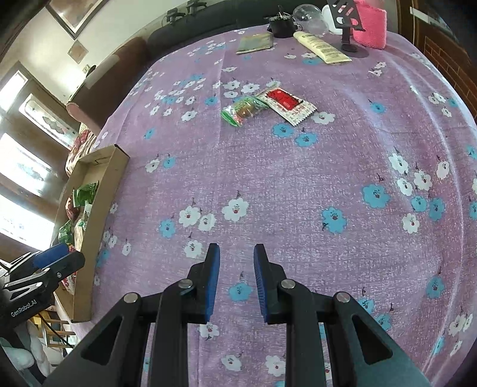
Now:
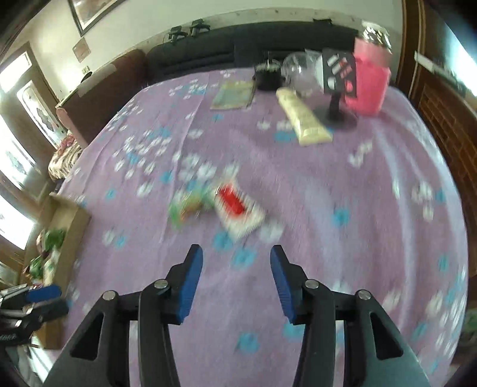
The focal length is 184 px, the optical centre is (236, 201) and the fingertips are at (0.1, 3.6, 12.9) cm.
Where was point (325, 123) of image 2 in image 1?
[342, 51]
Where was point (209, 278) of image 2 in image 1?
[276, 160]
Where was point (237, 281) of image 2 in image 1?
[307, 157]
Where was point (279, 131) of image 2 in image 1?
[305, 58]
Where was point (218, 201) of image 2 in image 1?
[269, 101]
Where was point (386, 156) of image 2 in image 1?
[400, 71]
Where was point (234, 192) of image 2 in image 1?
[283, 93]
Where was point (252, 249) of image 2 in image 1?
[312, 130]
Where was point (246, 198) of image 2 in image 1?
[294, 96]
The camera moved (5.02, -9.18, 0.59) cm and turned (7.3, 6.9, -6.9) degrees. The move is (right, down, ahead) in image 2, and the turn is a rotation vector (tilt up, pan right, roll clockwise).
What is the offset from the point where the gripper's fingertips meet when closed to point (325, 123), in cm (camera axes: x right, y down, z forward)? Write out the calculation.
Same point in image 1: (342, 51)
Lens distortion: too large to triangulate
Depth ≈ 25.8 cm
Right of the camera ≈ 14.7 cm
Down from the camera ≈ -12.8 cm
Offset = (right, down, depth) − fingertips = (14.7, -12.8, 25.8) − (0.1, 3.6, 12.9) = (14.6, -16.4, 12.9) cm
Would closing now pinch that exact spot? no
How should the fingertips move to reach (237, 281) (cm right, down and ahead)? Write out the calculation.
Same point in image 1: (307, 157)
Lens distortion: too large to triangulate
Depth ≈ 16.9 cm
Right of the camera ≈ 0.1 cm
Down from the camera ≈ 7.9 cm
Offset = (right, down, depth) − fingertips = (0.1, 7.9, 16.9) − (0.1, 3.6, 12.9) = (0.0, 4.3, 4.0) cm
Would closing now pinch that exact spot? no
